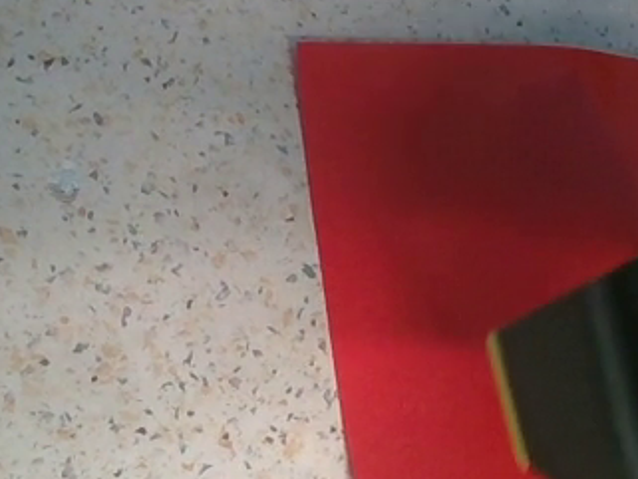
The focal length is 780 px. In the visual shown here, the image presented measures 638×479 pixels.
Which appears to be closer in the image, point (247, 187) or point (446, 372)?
point (247, 187)

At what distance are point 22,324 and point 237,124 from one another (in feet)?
0.257

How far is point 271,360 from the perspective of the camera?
0.220 meters

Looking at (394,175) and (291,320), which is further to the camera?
(394,175)

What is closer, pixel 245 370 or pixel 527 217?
pixel 245 370

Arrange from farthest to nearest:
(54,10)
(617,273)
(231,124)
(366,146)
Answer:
1. (366,146)
2. (231,124)
3. (54,10)
4. (617,273)

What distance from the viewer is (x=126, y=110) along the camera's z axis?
0.675 ft

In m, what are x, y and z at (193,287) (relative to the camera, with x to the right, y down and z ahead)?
(-0.034, 0.013, 0.211)

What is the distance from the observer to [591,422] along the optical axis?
0.169m

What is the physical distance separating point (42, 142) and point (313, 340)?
0.092 metres

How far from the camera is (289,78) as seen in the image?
0.753 ft

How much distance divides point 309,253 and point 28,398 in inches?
3.32

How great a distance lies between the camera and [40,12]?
0.197 metres

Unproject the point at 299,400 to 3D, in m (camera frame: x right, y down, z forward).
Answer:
(-0.006, 0.045, 0.223)

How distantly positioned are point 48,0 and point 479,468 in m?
0.189

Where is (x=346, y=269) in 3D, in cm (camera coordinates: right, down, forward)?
(0.8, 0.9, 23.4)

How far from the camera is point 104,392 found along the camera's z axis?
19.8 centimetres

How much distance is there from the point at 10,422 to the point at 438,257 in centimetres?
13.3

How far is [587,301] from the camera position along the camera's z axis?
161mm

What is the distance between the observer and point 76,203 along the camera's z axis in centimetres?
19.8

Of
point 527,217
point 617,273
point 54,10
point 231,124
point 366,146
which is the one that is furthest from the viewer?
point 527,217

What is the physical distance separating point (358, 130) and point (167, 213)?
67 millimetres

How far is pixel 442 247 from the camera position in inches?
9.87
